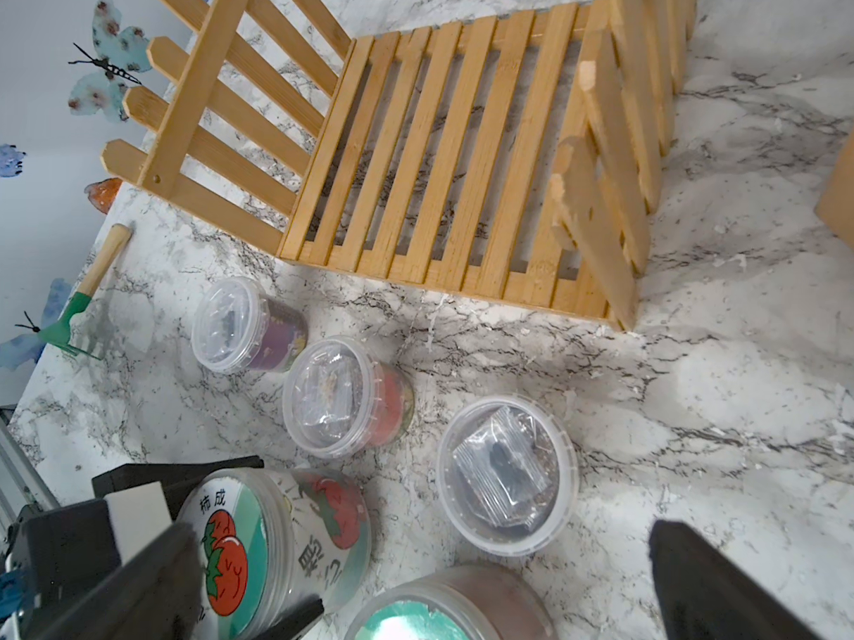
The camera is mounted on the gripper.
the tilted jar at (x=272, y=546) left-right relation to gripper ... left
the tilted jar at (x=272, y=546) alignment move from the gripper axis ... 2.7in to the left / 4.7in down
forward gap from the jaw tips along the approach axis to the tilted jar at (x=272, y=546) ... 3.5in
